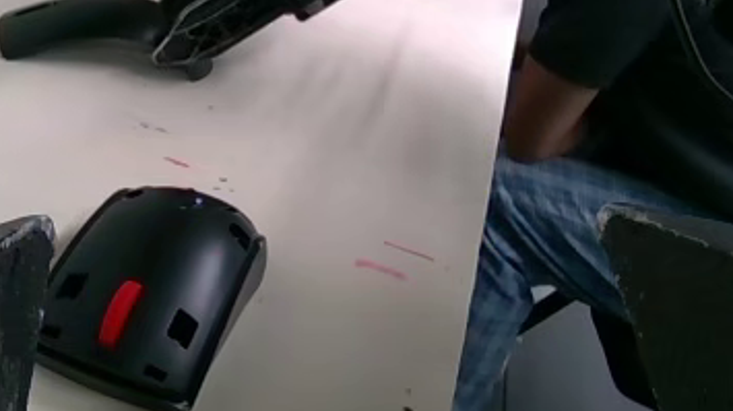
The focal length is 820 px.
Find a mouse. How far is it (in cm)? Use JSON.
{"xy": [153, 281], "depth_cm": 24.0}
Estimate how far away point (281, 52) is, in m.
0.476
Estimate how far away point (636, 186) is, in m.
0.939
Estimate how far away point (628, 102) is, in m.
0.938
